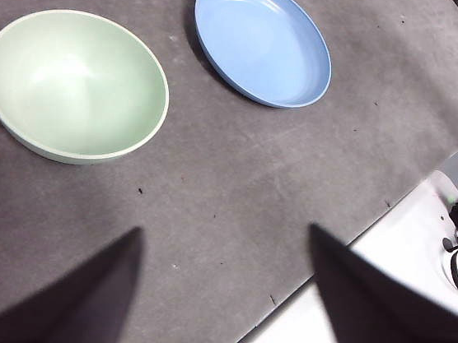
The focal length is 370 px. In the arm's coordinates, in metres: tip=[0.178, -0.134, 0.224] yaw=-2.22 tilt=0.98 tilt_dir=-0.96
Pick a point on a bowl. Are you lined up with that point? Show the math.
Bowl: pixel (75, 85)
Where the gripper would land if it went straight down: (116, 317)
Gap right in the picture ~ -0.067 m
Gap up in the picture ~ 0.186 m
Picture right, in the arm's axes = (cos(yaw), sin(yaw)) = (cos(-2.22), sin(-2.22)) = (-0.605, -0.797)
Picture up, in the arm's axes = (-sin(yaw), cos(yaw)) = (0.797, -0.605)
Move = gap right * picture right + gap up * picture up = -0.067 * (-0.605, -0.797) + 0.186 * (0.797, -0.605) = (0.189, -0.059) m
Target = tip + move = (0.178, -0.134) + (0.189, -0.059) = (0.367, -0.193) m
Length of the move = sqrt(0.189**2 + (-0.059)**2) = 0.198 m
Lined up (within 0.02 m)? 0.198 >= 0.02, so no
